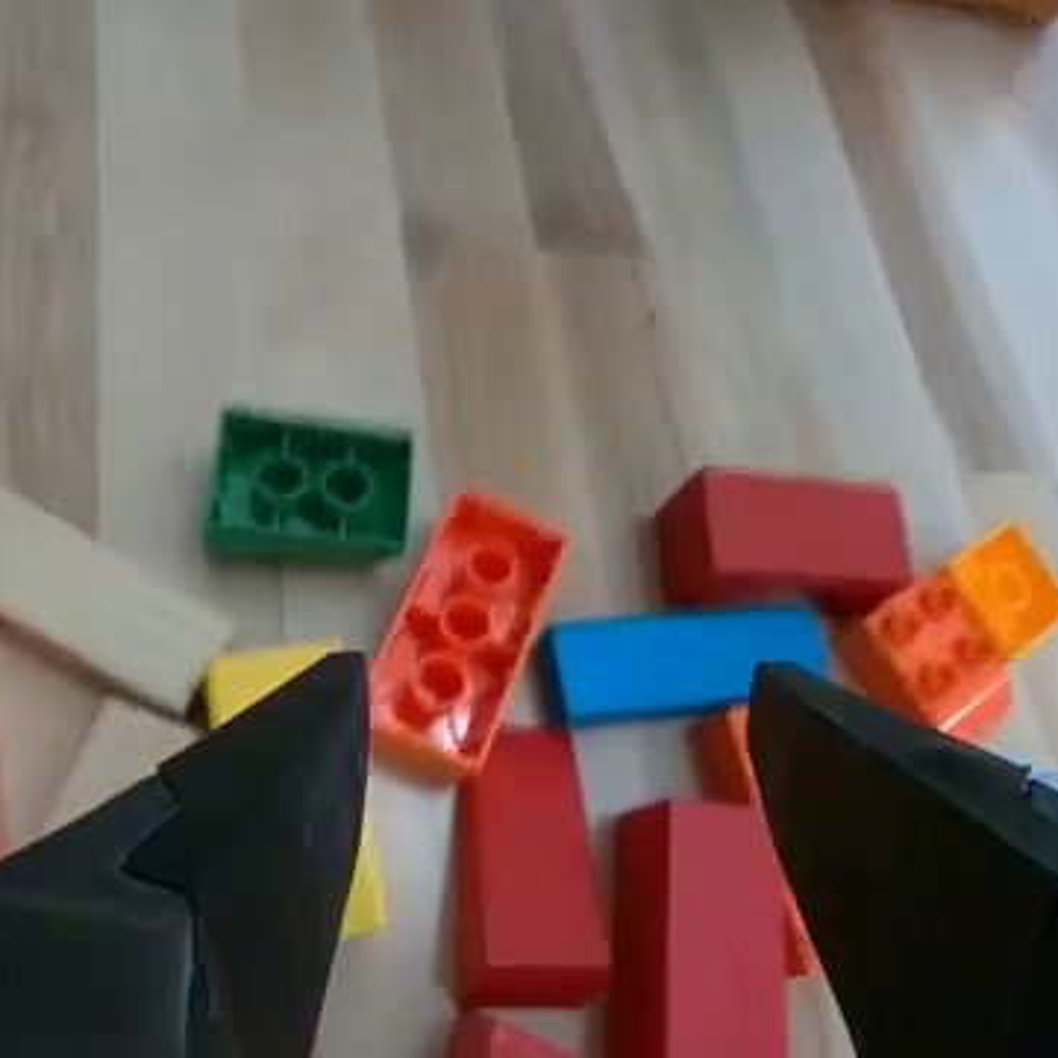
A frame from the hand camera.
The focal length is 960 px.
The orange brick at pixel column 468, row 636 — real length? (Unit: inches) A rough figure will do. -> 3in.
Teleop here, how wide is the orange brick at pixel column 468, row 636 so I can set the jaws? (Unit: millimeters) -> 31mm.
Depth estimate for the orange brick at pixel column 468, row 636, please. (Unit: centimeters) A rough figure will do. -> 23cm.
